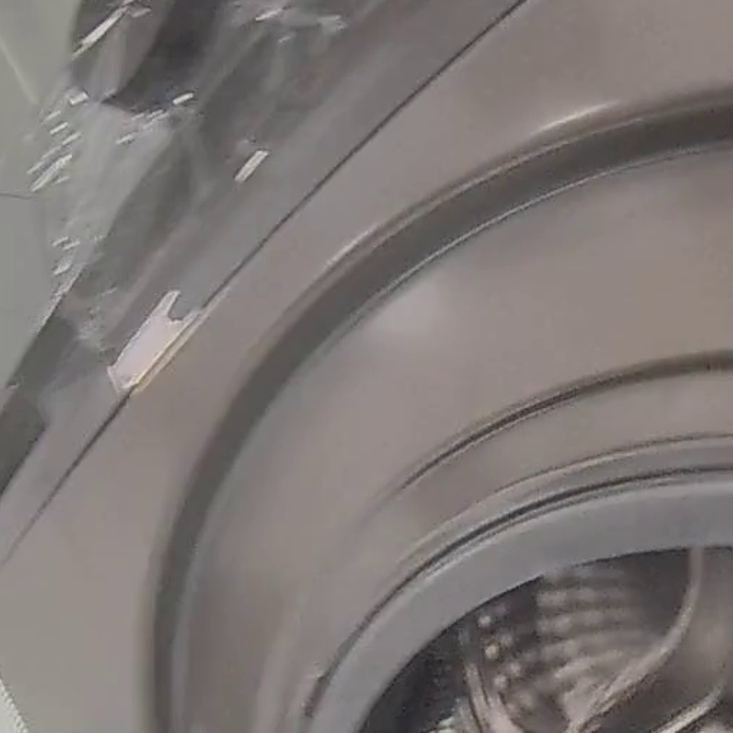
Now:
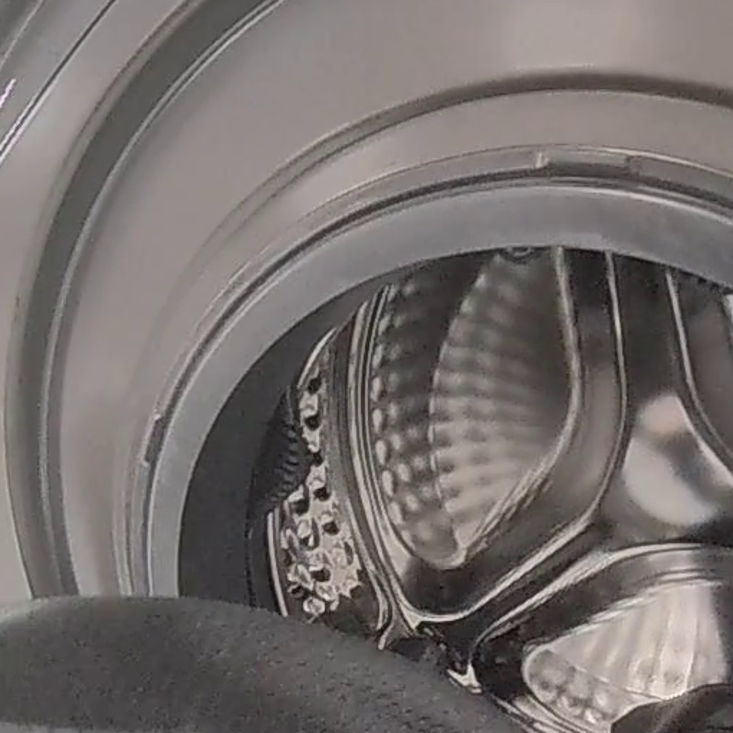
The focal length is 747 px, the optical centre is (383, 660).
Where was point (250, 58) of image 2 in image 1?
[425, 314]
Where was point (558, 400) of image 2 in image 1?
[671, 585]
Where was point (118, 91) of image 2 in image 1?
[272, 338]
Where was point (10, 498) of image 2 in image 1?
[140, 727]
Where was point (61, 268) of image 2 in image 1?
[203, 512]
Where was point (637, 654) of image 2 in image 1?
out of view
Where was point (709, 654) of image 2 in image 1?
out of view
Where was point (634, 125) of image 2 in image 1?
out of view
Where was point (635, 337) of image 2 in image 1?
out of view
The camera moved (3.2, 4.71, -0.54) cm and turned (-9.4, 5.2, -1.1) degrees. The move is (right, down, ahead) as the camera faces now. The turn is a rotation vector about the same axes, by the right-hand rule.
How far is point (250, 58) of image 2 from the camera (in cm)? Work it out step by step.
In image 1: (425, 314)
Lens distortion: too large to triangulate
Depth by eye ≈ 16.1 cm
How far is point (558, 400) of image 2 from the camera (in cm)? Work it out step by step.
In image 1: (671, 585)
Lens distortion: too large to triangulate
Depth by eye ≈ 45.6 cm
